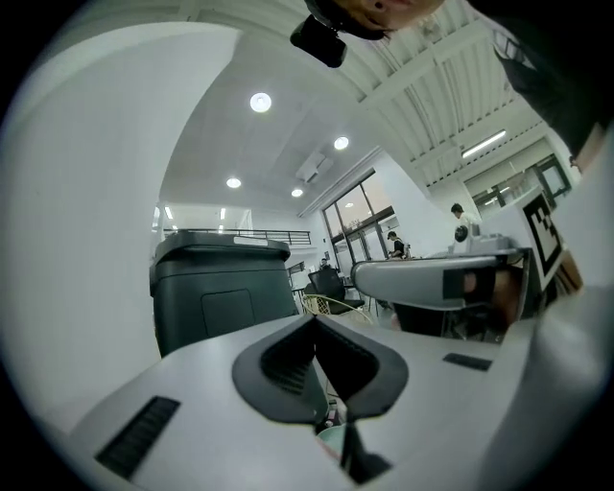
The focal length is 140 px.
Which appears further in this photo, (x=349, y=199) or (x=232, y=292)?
(x=349, y=199)

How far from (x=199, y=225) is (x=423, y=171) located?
743.1 cm

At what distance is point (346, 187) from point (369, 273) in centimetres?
624.9

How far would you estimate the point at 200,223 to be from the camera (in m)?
4.929

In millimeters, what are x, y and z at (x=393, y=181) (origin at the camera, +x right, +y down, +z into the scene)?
(2754, -2064, 4147)

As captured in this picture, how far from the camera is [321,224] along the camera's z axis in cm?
696.2

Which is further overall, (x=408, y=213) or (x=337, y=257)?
(x=337, y=257)

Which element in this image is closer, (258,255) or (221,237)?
(221,237)

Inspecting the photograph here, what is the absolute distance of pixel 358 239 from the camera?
5.795 metres

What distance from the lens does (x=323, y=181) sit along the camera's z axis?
5918 mm

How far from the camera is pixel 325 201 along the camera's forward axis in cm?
657.8

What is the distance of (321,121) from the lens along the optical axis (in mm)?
3407

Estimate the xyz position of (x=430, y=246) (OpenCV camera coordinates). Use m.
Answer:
(3.467, 0.067, 3.471)

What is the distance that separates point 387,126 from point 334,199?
5018 mm

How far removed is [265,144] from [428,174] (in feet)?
15.087

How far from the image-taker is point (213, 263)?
1.250ft

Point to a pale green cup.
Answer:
(330, 438)

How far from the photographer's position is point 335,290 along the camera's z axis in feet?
6.837
